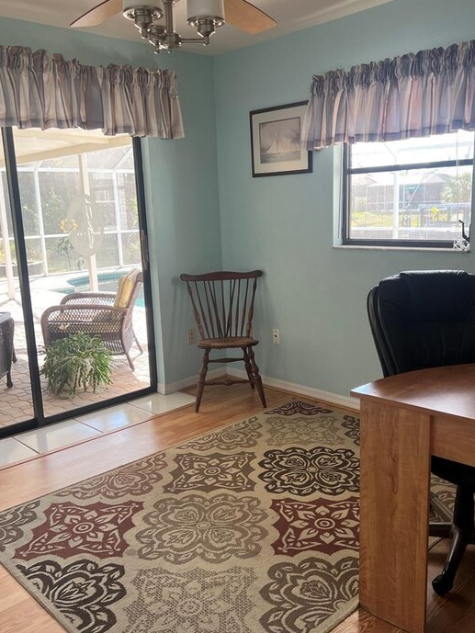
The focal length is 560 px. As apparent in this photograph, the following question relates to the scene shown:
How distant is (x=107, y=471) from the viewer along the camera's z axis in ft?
10.0

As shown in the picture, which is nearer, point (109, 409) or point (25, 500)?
point (25, 500)

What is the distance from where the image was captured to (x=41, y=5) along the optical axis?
3.11m

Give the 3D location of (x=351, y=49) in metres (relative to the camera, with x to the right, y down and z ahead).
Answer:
(0.70, -1.63, 3.40)

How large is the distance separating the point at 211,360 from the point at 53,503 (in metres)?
1.55

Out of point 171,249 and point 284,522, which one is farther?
point 171,249

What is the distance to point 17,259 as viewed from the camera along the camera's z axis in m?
3.49

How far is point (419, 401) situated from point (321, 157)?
7.74 ft

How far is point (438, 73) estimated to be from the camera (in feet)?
9.71

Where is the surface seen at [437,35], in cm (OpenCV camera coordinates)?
(109, -152, 301)

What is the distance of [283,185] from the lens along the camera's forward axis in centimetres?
397

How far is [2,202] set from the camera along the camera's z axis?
3.41 m

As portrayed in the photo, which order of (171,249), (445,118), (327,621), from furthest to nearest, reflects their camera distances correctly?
(171,249), (445,118), (327,621)

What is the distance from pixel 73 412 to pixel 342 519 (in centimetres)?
213

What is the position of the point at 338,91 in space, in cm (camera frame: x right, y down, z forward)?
(62, -138, 341)

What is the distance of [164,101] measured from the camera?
385cm

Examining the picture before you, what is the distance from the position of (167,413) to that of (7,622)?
6.46ft

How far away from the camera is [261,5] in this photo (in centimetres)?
321

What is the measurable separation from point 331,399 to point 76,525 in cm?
199

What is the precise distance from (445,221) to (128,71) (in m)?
2.22

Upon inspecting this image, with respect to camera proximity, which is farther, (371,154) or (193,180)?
(193,180)

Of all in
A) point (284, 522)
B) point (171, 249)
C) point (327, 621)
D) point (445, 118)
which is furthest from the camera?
point (171, 249)

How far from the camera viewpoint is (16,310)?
3570 mm
